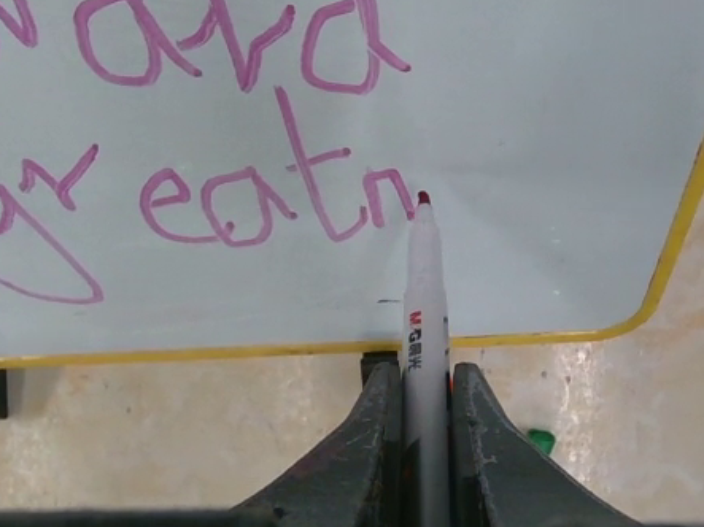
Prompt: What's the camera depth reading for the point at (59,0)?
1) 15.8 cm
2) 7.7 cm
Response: 1

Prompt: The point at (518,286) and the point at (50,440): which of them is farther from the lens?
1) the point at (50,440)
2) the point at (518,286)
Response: 1

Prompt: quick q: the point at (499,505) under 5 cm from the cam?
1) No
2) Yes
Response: 1

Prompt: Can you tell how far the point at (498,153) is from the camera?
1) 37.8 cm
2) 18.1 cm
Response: 2

